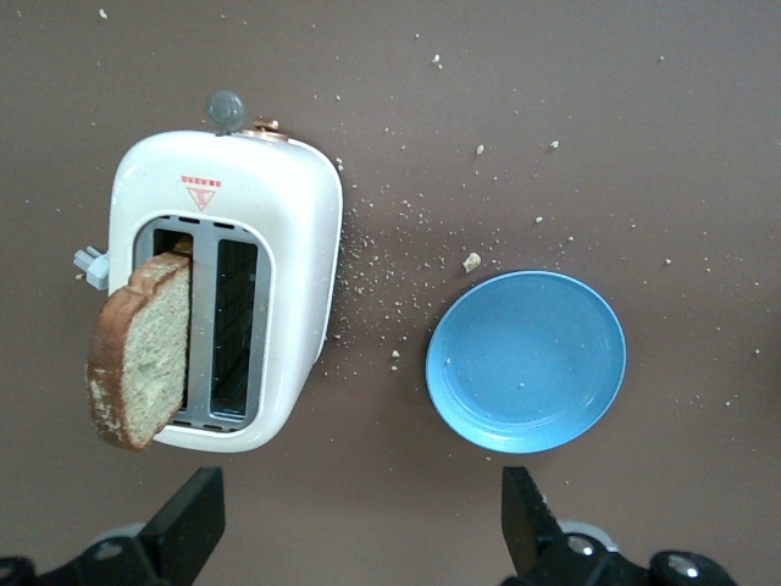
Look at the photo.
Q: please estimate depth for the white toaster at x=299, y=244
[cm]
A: 30 cm
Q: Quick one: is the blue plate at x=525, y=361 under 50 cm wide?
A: Yes
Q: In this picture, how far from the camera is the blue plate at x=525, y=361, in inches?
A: 19 in
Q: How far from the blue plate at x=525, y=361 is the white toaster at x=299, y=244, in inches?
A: 11 in
